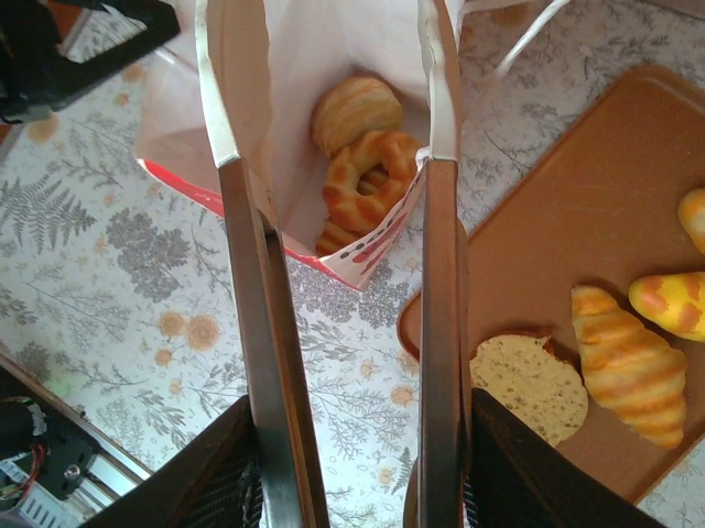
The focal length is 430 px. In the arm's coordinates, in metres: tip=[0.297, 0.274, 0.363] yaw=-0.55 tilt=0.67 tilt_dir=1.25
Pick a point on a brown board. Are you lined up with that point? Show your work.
Brown board: at (590, 219)
Where the gripper would land, going straight down: (422, 361)
Error right in the picture ≈ 0.172 m
Error up in the picture ≈ 0.135 m
Picture right, in the arm's axes = (cos(yaw), sin(yaw)) = (cos(-0.55), sin(-0.55)) = (0.853, -0.523)
Picture up, in the arm's axes = (-sin(yaw), cos(yaw)) = (0.523, 0.853)
Move = error right * picture right + error up * picture up = 0.172 * (0.853, -0.523) + 0.135 * (0.523, 0.853) = (0.217, 0.025) m
Target = tip + move = (0.297, 0.274) + (0.217, 0.025) = (0.514, 0.299) m
Distance to move = sqrt(0.217^2 + 0.025^2) = 0.218 m
Lined up (within 0.02 m)? 0.218 >= 0.02, so no
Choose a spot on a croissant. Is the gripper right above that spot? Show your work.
Croissant: at (632, 369)
Where the gripper would land, going straight down: (422, 361)
Error right in the picture ≈ 0.177 m
Error up in the picture ≈ -0.008 m
Picture right, in the arm's axes = (cos(yaw), sin(yaw)) = (cos(-0.55), sin(-0.55)) = (0.853, -0.523)
Picture up, in the arm's axes = (-sin(yaw), cos(yaw)) = (0.523, 0.853)
Move = error right * picture right + error up * picture up = 0.177 * (0.853, -0.523) + (-0.008) * (0.523, 0.853) = (0.147, -0.099) m
Target = tip + move = (0.297, 0.274) + (0.147, -0.099) = (0.444, 0.175) m
Distance to move = sqrt(0.147^2 + (-0.099)^2) = 0.177 m
Lined up (within 0.02 m)? 0.177 >= 0.02, so no
